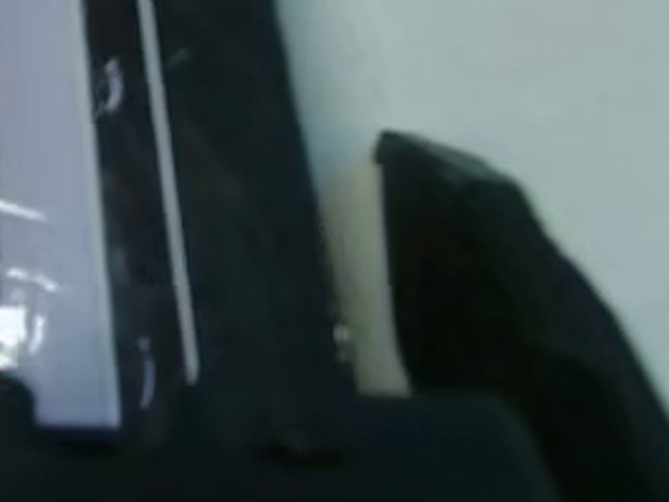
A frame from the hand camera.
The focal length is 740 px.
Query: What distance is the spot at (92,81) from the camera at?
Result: 3.3 in from the camera.
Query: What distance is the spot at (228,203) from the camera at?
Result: 3.3 in from the camera.
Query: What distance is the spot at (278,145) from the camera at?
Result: 3.4 in from the camera.
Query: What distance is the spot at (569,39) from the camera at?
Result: 4.9 in from the camera.
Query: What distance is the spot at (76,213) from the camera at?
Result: 3.1 in from the camera.
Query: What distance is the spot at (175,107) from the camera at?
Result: 3.4 in from the camera.
